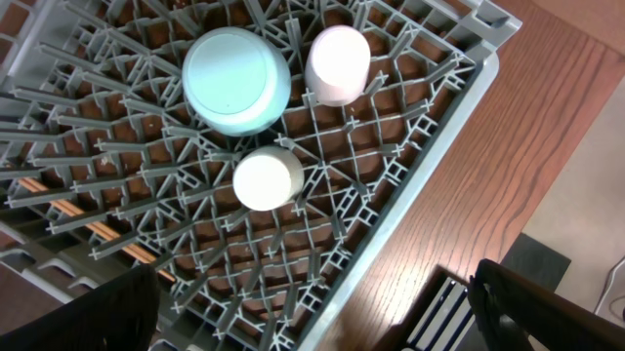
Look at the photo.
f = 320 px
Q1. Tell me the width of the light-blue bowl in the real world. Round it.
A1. around 11 cm

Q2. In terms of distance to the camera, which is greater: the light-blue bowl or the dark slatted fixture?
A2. the dark slatted fixture

